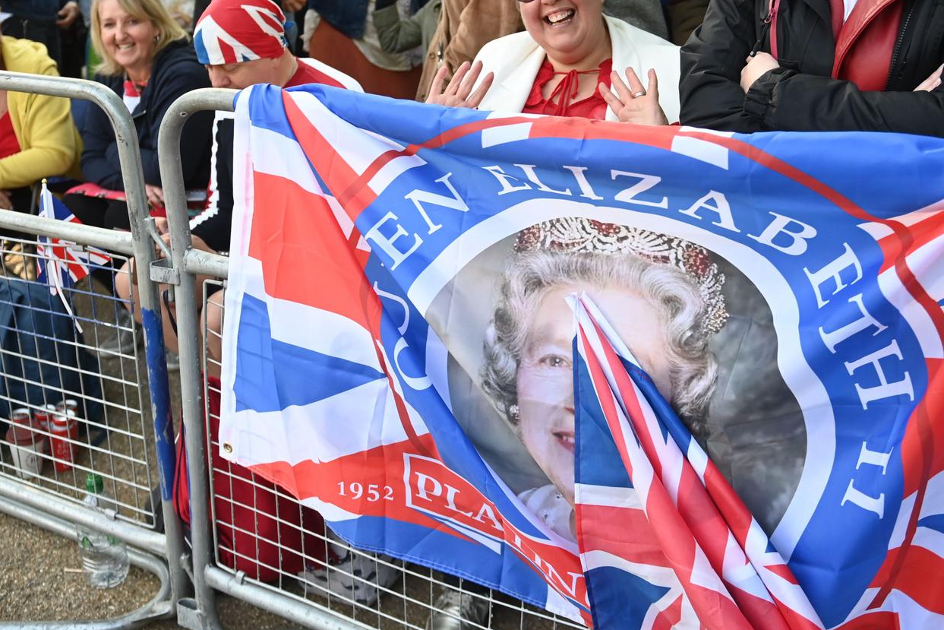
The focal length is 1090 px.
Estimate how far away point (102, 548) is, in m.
3.375
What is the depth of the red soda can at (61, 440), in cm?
363.9
